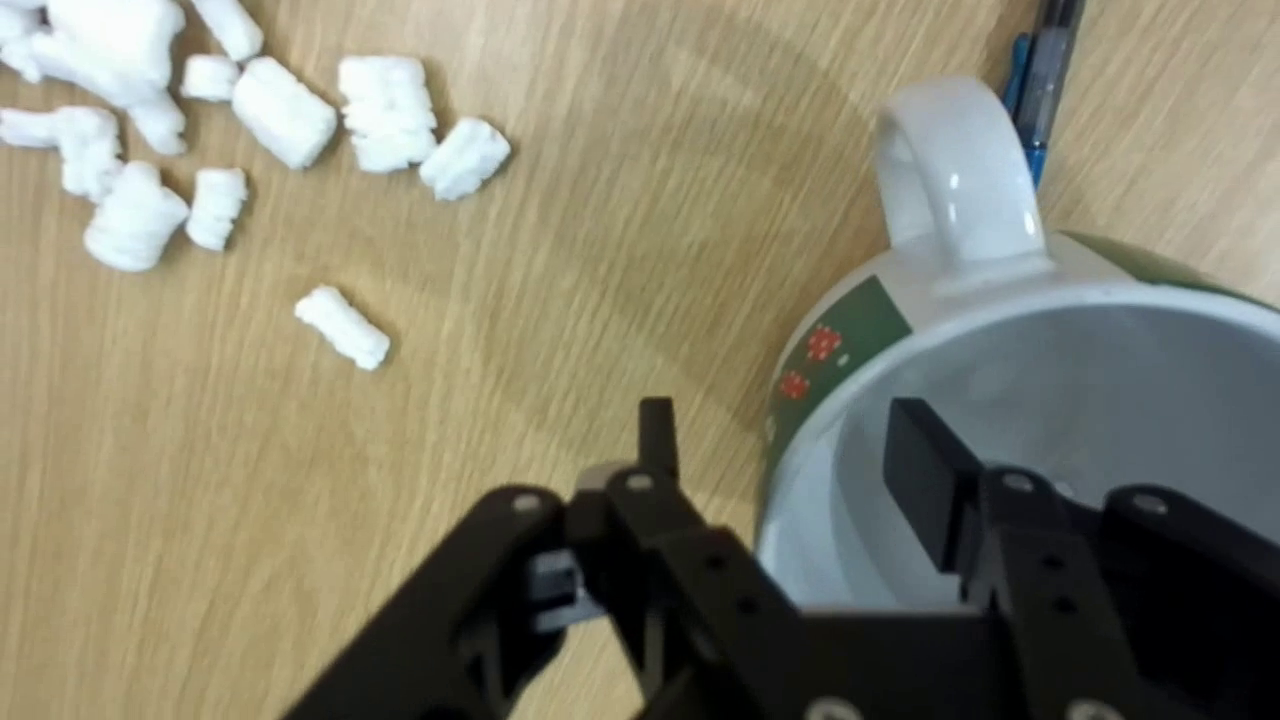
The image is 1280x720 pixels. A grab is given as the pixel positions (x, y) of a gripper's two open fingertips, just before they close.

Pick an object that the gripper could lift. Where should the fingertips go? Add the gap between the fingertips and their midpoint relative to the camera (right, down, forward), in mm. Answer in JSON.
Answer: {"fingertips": [[416, 217], [426, 26]], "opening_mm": 53, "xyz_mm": [-65, -68, 212]}

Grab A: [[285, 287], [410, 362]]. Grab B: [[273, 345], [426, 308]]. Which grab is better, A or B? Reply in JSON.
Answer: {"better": "A", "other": "slips"}

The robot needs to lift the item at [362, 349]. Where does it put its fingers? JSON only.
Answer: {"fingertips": [[311, 364], [386, 278]]}

